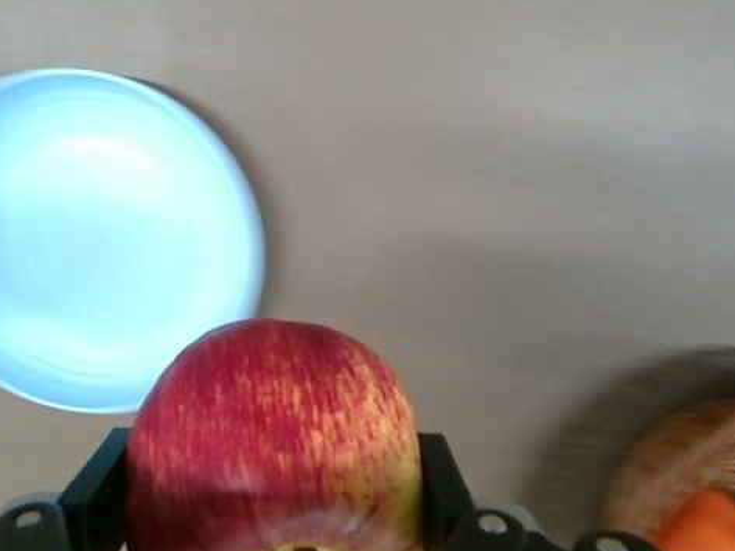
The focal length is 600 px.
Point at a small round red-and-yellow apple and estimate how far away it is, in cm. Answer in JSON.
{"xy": [274, 460], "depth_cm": 11.6}
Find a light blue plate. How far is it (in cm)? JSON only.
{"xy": [81, 228], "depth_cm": 35.5}
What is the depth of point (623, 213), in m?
0.354
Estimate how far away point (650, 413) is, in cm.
38.5
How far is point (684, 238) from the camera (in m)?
0.357
